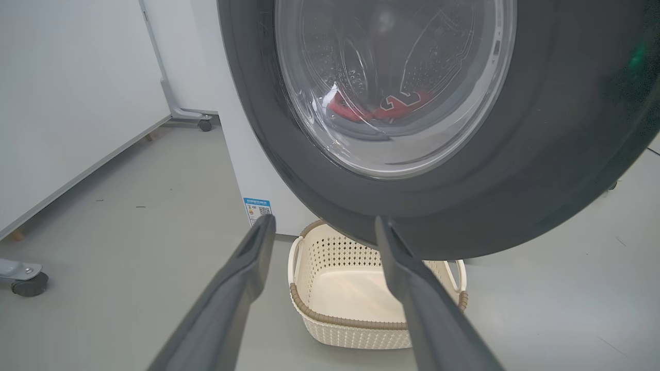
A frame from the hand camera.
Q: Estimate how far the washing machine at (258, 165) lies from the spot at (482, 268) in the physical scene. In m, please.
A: 0.582 meters
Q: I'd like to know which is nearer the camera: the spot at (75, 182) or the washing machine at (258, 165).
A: the washing machine at (258, 165)
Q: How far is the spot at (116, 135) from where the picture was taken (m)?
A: 0.903 meters
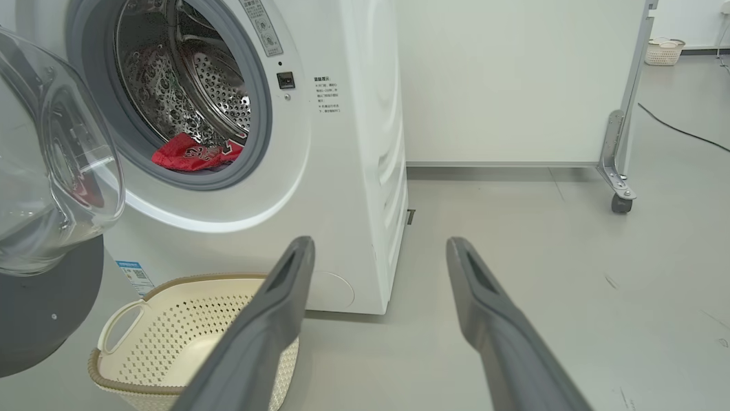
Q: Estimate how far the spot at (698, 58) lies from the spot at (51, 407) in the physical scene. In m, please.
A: 3.731 meters
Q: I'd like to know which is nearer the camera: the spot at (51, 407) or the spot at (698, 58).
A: the spot at (51, 407)
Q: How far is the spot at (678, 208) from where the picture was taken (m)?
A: 0.879 meters
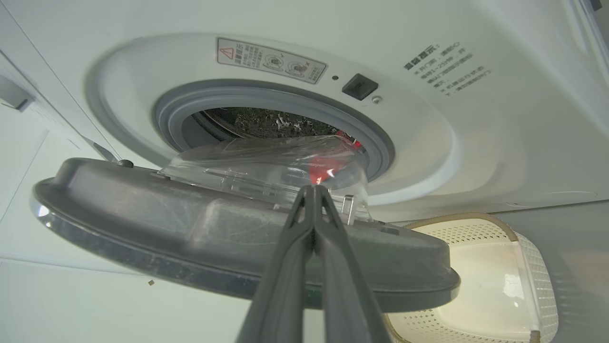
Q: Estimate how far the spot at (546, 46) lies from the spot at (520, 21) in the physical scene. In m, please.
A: 0.022 meters
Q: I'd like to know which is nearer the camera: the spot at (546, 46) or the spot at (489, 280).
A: the spot at (546, 46)
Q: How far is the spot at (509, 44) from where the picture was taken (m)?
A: 0.109 meters
